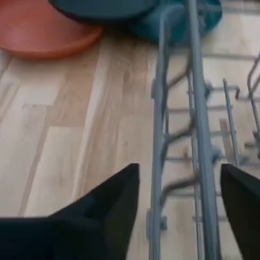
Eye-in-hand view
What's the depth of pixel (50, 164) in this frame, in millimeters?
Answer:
280 mm or so.
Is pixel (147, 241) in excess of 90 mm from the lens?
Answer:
Yes.
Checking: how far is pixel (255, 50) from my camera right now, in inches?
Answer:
15.0 in or so.
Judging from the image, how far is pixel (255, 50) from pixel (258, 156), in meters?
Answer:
~0.213 m
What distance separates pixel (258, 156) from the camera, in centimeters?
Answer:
It's 27.0 cm away.
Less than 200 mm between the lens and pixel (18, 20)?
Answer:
No.
